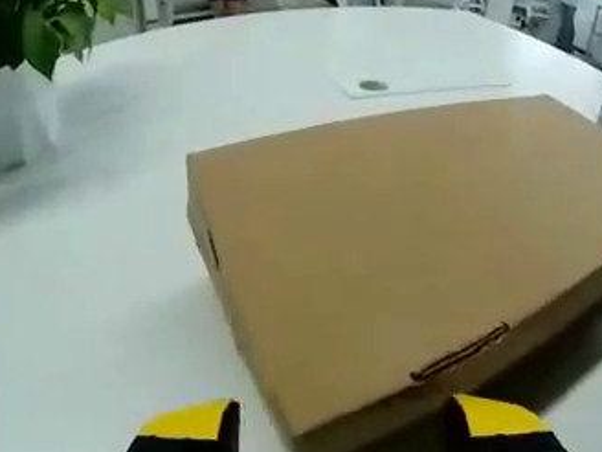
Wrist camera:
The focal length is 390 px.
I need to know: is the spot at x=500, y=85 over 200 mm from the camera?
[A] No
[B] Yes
B
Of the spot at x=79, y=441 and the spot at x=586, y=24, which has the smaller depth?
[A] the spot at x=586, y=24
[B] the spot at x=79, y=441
B
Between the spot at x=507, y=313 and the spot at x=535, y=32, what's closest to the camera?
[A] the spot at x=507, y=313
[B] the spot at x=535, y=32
A
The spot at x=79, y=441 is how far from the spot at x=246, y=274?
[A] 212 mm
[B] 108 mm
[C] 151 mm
C
